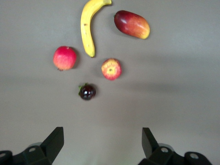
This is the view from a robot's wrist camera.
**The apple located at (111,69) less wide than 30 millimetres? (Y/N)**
N.

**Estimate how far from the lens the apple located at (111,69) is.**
432 millimetres.

